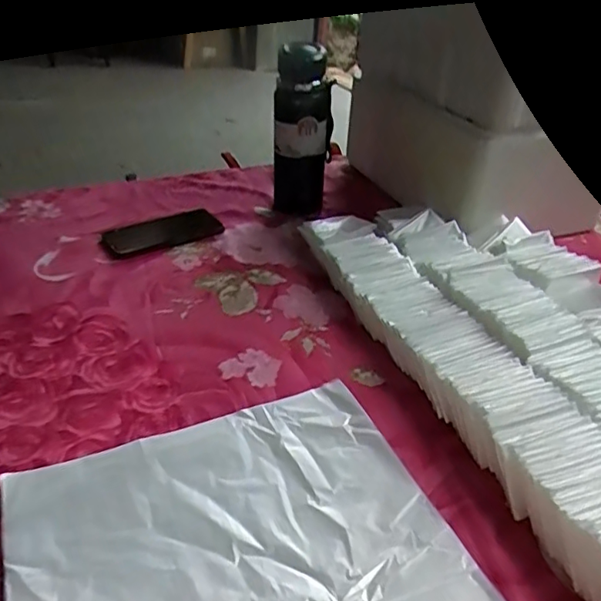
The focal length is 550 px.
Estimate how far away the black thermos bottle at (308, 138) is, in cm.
77.3
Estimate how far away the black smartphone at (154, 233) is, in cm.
77.1
